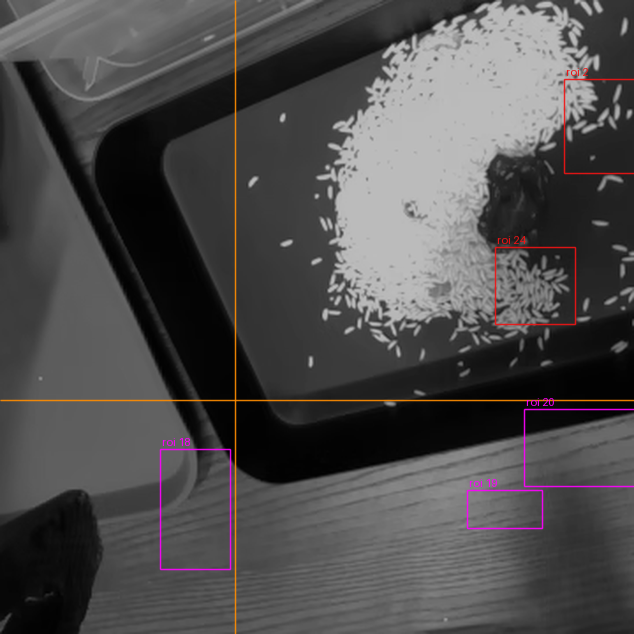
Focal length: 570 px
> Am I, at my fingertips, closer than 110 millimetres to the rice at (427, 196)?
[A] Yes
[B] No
B
